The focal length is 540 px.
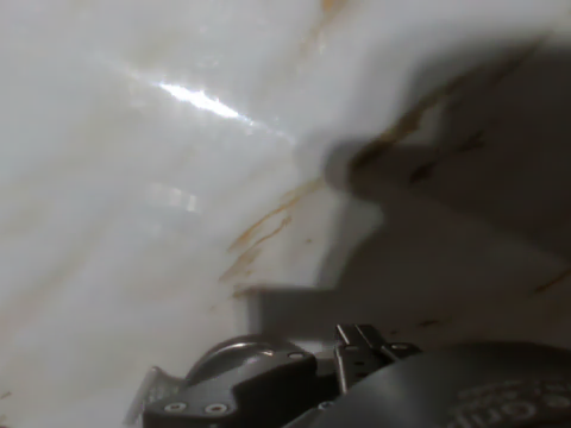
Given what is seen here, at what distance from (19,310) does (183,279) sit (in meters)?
0.085

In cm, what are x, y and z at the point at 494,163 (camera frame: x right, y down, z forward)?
(10.1, -2.4, 26.5)

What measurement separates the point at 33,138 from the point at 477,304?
23.3cm

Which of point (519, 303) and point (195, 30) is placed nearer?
point (195, 30)

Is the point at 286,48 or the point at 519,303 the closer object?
the point at 286,48

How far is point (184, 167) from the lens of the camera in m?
0.260

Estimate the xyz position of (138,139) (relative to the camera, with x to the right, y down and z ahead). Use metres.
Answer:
(-0.071, -0.036, 0.257)

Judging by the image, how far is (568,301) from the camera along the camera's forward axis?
0.277 meters

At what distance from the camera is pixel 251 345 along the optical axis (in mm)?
265

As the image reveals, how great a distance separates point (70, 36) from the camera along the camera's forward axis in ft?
0.815

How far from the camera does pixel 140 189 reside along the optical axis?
26.1cm

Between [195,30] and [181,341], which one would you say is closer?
[195,30]

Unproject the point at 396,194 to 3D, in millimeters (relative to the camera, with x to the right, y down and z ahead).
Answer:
(54, -10, 266)

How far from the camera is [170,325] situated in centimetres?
27.3

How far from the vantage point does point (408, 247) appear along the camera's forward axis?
270 mm

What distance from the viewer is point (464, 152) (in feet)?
0.865

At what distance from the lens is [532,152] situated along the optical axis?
0.265 metres

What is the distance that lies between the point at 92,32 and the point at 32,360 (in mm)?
167

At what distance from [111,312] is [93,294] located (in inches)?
0.50

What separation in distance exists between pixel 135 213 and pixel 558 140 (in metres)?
0.208

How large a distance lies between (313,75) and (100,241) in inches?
5.20
